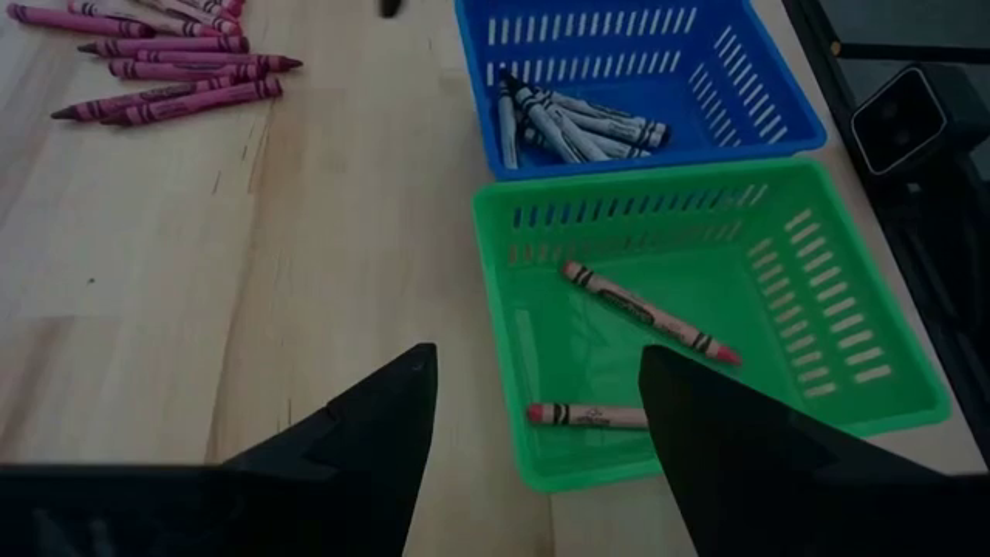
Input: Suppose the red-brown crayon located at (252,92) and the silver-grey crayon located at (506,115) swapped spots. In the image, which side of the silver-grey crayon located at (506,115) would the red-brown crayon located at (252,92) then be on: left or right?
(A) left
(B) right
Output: (B) right
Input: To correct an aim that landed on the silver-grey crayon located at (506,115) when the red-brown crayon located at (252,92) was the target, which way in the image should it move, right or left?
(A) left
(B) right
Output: (A) left
